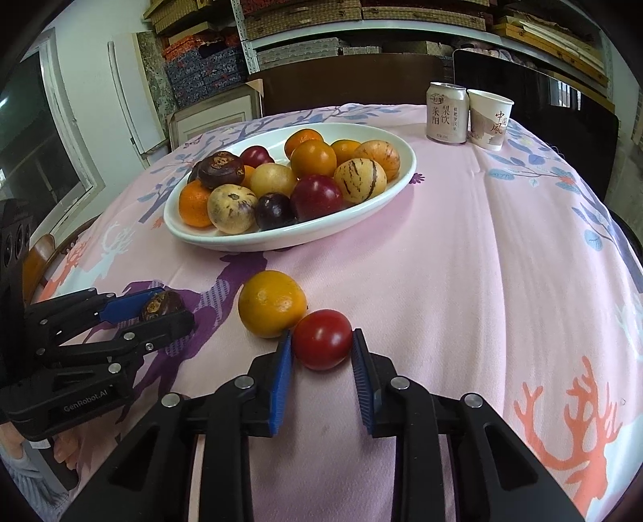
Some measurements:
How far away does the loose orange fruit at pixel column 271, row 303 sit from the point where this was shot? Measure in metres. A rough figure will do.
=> 0.12 metres.
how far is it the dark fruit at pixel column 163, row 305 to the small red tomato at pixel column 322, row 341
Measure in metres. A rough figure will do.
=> 0.11 metres.
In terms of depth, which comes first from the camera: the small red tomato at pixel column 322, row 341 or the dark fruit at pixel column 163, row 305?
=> The small red tomato.
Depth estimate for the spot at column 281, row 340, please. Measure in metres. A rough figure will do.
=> 0.11 metres.
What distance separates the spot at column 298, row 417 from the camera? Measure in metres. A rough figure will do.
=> 0.11 metres.
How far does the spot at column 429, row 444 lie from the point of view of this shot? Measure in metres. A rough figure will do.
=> 0.05 metres.
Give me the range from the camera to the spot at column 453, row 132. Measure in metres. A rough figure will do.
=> 0.27 metres.
